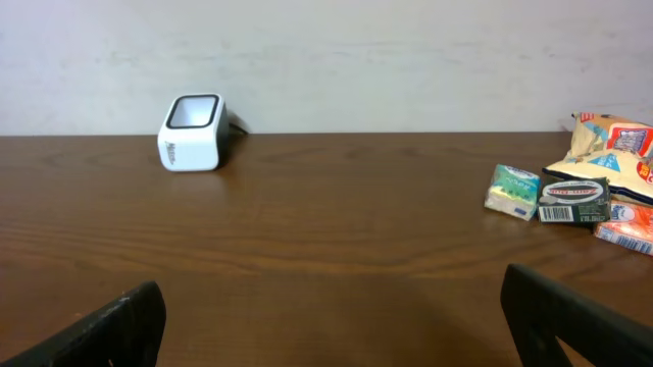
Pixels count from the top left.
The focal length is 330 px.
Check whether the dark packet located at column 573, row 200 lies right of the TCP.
Yes.
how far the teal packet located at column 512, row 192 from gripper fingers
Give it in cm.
36.3 cm.
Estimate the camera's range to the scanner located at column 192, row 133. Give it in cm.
48.1 cm.
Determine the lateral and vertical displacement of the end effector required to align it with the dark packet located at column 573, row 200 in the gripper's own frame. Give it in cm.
Right 26.8 cm, then down 9.3 cm.
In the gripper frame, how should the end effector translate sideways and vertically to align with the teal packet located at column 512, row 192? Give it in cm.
Right 21.8 cm, then down 9.8 cm.
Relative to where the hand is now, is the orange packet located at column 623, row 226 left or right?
Right.
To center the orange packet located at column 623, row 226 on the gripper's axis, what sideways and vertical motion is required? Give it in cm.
Right 30.4 cm, then down 10.9 cm.
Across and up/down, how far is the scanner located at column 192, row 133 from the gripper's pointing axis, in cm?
Left 19.4 cm, then down 6.3 cm.
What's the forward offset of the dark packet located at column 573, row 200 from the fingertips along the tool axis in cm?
24.4 cm.
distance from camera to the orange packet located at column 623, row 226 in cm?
33.3 cm.
